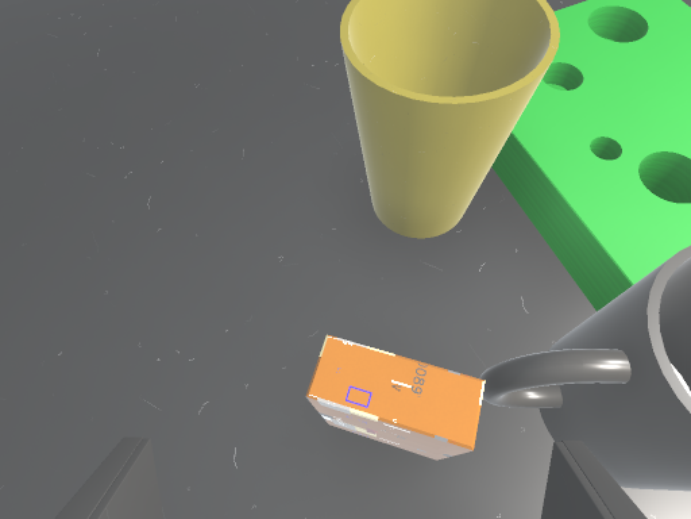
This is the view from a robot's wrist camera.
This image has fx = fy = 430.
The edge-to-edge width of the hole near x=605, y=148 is 0.015m.
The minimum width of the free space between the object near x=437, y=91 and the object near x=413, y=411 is 0.077m.
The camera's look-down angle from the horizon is 63°.
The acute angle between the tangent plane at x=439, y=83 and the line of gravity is 6°.
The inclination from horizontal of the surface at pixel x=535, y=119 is 0°.
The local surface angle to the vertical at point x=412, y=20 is 6°.
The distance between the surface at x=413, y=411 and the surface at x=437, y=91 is 0.160m.
